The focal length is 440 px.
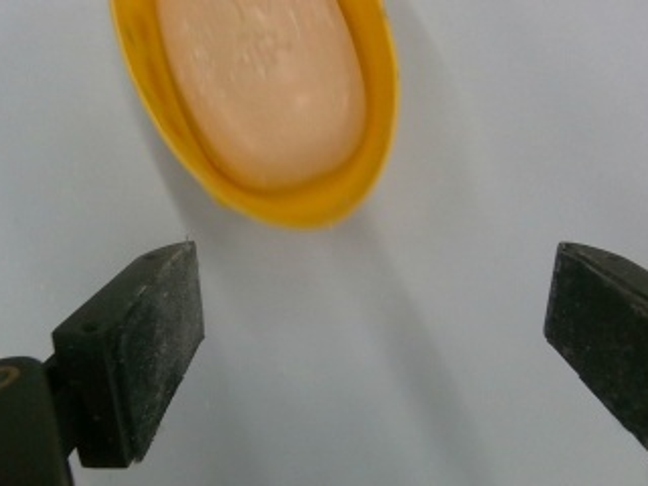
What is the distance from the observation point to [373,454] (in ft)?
0.523

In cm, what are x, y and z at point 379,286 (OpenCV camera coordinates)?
(2.2, 1.7, 16.9)

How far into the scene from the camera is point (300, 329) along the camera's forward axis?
0.166 m

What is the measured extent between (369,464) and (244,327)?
2.68 inches

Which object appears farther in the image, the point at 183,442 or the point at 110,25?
the point at 110,25

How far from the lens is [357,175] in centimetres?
13.5

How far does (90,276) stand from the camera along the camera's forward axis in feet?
0.551

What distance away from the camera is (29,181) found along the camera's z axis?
0.570 ft

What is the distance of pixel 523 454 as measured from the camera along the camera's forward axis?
0.160m

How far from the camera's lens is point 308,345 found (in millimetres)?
165

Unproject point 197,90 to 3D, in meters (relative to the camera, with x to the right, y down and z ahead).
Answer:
(-0.038, -0.046, 0.134)

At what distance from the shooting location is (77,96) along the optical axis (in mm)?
179

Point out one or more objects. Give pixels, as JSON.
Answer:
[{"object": "pale peach oval bar", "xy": [260, 82]}]

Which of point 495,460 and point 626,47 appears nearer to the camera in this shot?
point 495,460

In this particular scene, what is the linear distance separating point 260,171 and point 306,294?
0.181 feet

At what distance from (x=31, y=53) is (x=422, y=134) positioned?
162mm

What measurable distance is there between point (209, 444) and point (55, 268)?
87 mm
